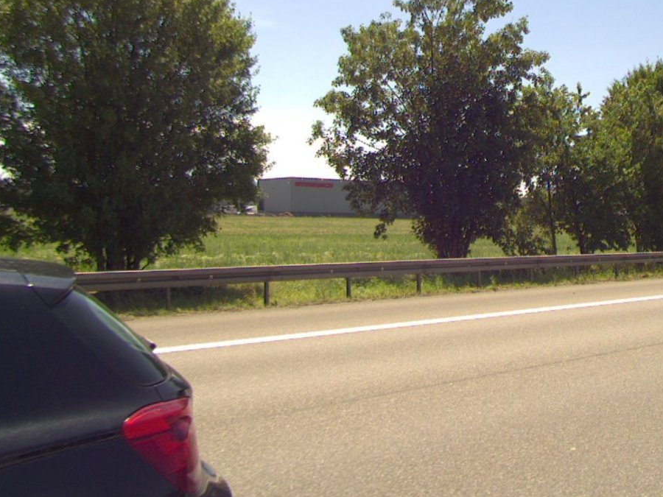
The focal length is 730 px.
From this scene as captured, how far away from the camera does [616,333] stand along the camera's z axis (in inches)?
378

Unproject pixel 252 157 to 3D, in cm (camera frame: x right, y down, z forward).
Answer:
(-207, -233, 1992)

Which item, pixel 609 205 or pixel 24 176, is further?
pixel 609 205

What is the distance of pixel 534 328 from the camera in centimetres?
1031

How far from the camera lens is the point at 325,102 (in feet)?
75.5

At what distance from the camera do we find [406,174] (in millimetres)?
23406

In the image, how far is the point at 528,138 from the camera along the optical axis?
82.1ft

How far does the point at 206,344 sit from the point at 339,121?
641 inches

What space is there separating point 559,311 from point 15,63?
13125mm

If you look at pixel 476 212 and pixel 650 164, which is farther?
pixel 650 164

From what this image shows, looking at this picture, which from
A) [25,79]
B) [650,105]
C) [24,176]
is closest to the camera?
[24,176]

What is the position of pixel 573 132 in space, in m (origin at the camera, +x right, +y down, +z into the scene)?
(9.75, -4.51, 28.41)

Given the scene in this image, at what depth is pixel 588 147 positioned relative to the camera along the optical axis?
26.7 m

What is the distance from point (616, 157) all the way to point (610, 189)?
144 cm

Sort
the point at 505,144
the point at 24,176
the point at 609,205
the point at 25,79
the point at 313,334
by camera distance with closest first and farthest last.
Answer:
the point at 313,334 < the point at 24,176 < the point at 25,79 < the point at 505,144 < the point at 609,205

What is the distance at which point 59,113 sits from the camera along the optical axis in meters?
15.8

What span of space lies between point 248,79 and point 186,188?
490 centimetres

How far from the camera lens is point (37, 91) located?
54.5 ft

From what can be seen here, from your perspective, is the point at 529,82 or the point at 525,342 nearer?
the point at 525,342

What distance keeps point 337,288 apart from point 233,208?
407cm

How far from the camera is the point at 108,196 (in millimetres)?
16574

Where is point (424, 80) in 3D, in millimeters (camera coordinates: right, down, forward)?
(3039, -5242, 23428)

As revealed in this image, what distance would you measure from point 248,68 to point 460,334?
1373cm
